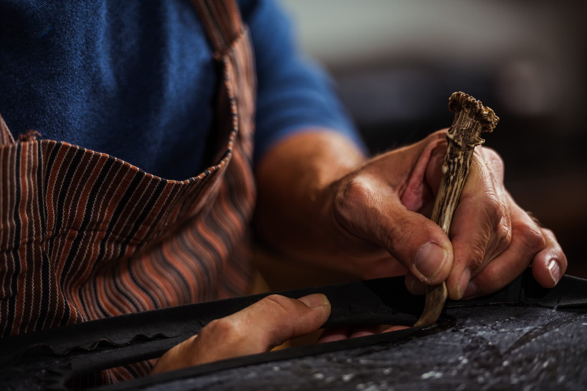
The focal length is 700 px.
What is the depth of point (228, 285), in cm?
57.7
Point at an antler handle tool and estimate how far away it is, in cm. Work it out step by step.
Pixel: (456, 179)
Endpoints: (426, 326), (472, 97)
Span in pixels = √((472 - 426)² + (326 - 97)²) = 234 px
Actual span ≈ 13.0 cm
Depth = focal length × actual span / span in pixels = 700 × 13.0 / 234 = 38.9 cm
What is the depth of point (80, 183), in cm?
38.4
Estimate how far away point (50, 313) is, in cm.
37.7
